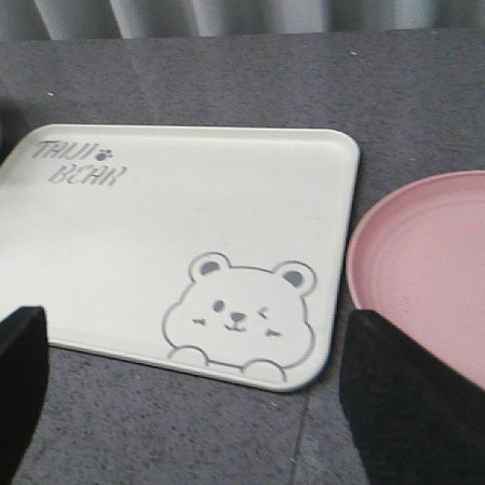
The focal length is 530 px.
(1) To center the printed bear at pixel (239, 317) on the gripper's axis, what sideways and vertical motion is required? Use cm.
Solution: right by 3.1 centimeters, then down by 14.2 centimeters
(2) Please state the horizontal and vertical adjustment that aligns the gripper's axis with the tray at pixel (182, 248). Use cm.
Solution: left by 1.3 centimeters, then down by 12.1 centimeters
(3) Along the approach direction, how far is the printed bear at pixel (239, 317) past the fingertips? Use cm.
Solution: about 23.6 centimeters
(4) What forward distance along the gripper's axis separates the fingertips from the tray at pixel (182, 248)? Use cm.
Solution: about 30.9 centimeters
